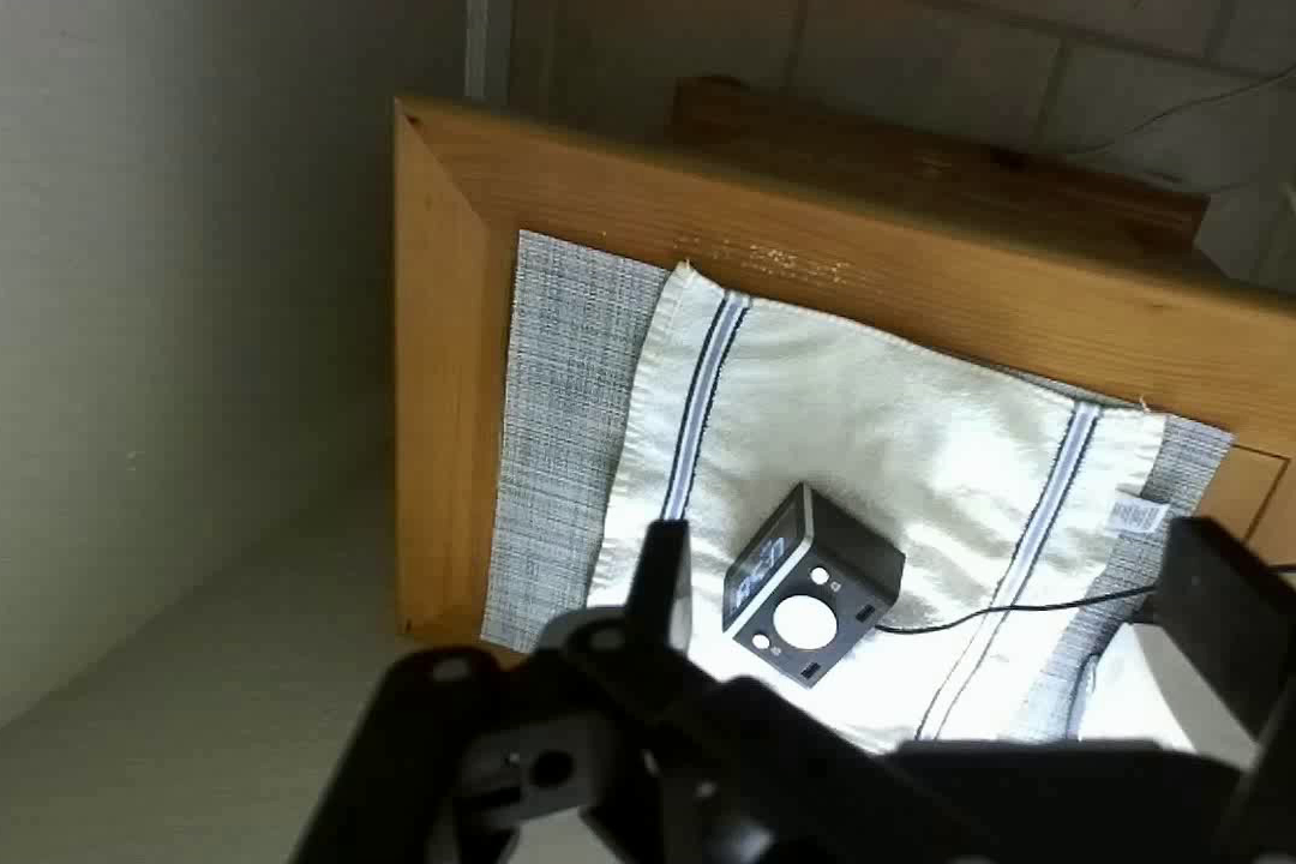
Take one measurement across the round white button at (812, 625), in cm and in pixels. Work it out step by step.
Real size ≈ 3.8 cm
Edges: (777, 608), (833, 636)
Apparent size = √((833 − 777)² + (636 − 608)²) = 63 px
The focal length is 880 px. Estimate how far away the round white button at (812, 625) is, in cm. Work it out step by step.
Distance from the camera = focal length × real size ÷ apparent size = 880 × 3.8 ÷ 63 = 53.1 cm
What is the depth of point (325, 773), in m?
0.669
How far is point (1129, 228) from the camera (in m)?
0.988
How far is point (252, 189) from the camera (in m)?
0.744
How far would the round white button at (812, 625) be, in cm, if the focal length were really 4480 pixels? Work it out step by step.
Distance from the camera = focal length × real size ÷ apparent size = 4480 × 3.8 ÷ 63 = 270.2 cm
